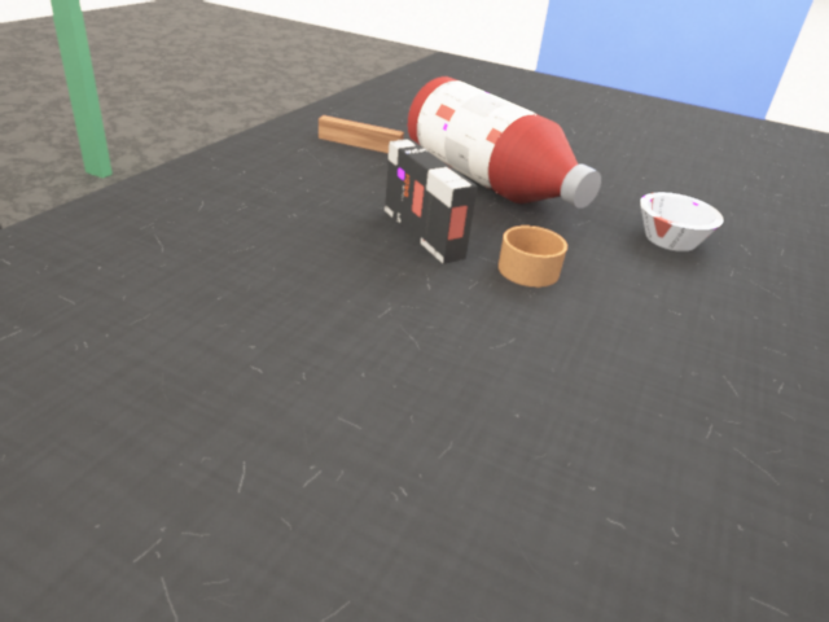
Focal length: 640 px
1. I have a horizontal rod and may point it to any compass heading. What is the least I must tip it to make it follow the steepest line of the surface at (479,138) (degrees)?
66 deg
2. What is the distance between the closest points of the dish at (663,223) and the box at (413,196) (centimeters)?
15 centimetres
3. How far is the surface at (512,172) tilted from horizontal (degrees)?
89 deg
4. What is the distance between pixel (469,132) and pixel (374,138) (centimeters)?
11 centimetres
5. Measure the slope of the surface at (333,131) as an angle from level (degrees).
90 deg
